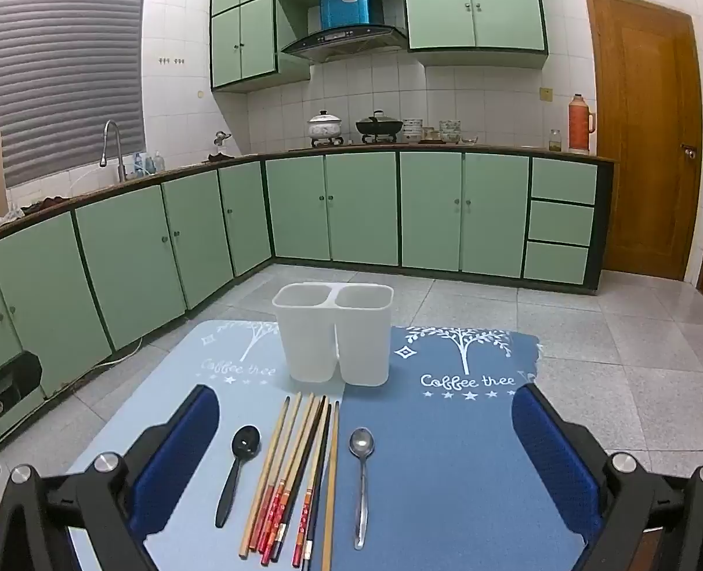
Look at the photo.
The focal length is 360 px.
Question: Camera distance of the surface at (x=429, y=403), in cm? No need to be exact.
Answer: It's roughly 43 cm from the lens.

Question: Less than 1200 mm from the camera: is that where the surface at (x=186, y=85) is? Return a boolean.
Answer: False

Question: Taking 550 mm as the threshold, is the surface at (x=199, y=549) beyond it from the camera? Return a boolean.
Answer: False

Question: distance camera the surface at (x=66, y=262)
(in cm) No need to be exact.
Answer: Close to 113 cm.

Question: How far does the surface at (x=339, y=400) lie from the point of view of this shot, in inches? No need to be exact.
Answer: Approximately 18 in.

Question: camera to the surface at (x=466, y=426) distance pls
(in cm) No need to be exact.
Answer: That's 38 cm.

